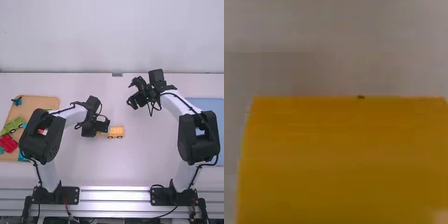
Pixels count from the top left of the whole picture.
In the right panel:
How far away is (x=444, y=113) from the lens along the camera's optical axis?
0.216 ft

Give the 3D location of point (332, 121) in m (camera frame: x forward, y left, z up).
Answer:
(0.064, 0.000, -0.002)

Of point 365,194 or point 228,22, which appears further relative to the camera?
point 228,22

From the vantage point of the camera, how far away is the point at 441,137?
0.205 ft

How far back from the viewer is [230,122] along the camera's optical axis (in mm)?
91

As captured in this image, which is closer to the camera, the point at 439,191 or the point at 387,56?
the point at 439,191

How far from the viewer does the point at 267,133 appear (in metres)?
0.063

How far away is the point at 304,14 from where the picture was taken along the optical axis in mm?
80

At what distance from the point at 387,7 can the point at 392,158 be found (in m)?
0.035

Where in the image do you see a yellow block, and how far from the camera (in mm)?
[352, 188], 59 mm

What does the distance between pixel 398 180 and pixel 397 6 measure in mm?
38

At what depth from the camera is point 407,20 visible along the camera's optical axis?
0.261 feet

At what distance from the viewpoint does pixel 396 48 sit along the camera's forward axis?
8.2cm

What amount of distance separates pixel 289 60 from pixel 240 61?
0.011 meters

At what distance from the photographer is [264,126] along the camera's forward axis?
64 mm

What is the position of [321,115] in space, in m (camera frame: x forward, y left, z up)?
(0.066, 0.002, 0.000)

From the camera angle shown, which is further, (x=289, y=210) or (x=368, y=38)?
(x=368, y=38)

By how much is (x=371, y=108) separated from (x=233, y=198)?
0.052 metres
